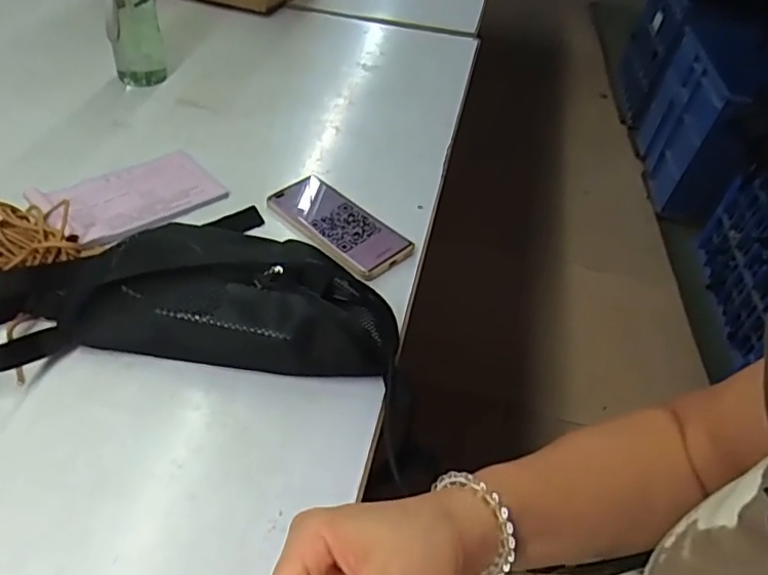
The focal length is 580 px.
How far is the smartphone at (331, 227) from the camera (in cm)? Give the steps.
Edges: (283, 188), (394, 265)
Real size across the line of sight ≈ 15.0 cm
Size in the image = √((394 − 283)² + (265 − 188)²) = 135 px
Distance = focal length × real size / size in the image = 580 × 15.0 / 135 = 64.4 cm
